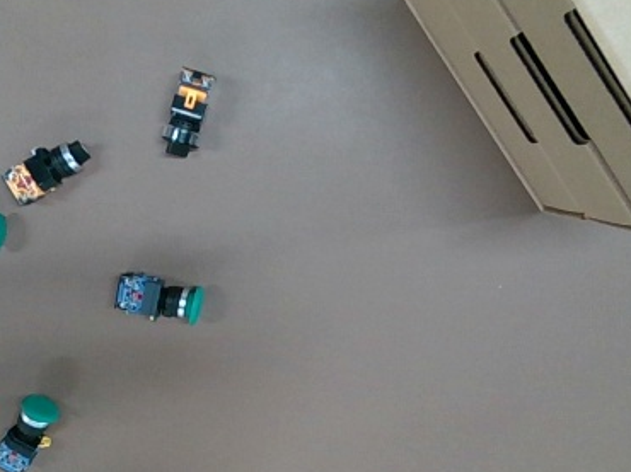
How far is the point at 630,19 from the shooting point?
1.253 ft

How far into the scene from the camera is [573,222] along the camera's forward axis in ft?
2.158

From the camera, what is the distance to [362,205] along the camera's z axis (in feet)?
2.089

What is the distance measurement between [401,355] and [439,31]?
0.994 feet

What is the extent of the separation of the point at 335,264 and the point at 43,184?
0.281 m

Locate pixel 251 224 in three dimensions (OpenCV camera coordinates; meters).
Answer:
(-0.062, -0.011, 0.629)

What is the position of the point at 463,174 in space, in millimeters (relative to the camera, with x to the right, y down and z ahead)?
(137, -57, 642)

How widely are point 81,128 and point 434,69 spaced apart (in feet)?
1.081

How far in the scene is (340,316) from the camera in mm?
649

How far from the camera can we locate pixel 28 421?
60.3cm

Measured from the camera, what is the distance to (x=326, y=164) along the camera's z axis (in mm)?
629

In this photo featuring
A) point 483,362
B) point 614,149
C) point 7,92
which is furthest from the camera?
point 483,362

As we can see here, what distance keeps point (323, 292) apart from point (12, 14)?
1.262 ft

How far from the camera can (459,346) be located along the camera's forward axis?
665 mm

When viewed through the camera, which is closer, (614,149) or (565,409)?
(614,149)

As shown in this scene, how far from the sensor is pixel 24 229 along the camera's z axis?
608 millimetres

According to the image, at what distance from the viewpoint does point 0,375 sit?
0.625 meters

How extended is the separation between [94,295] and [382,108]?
0.327 meters

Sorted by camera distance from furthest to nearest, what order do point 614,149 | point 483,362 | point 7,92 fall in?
point 483,362, point 7,92, point 614,149

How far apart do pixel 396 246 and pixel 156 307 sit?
0.236 metres

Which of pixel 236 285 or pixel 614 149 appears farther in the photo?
pixel 236 285

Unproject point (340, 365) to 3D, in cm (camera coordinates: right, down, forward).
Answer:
(2.4, 12.9, 65.6)

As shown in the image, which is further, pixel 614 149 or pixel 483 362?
pixel 483 362
